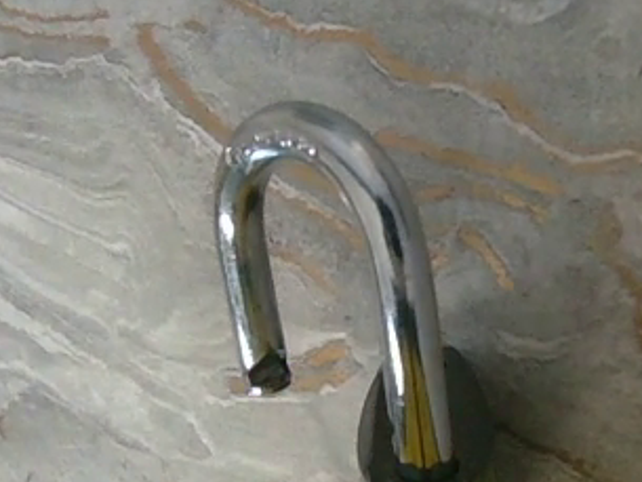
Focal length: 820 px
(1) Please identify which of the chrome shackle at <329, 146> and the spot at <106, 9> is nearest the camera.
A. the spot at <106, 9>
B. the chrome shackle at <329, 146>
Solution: B.
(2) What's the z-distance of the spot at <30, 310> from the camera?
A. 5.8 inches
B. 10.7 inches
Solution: A.
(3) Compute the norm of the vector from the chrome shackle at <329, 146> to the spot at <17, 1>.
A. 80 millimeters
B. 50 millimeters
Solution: A.
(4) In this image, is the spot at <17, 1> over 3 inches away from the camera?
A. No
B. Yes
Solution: B.
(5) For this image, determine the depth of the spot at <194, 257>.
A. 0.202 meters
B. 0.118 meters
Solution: B.
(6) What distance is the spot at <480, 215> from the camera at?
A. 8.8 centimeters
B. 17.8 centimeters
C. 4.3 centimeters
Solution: A.
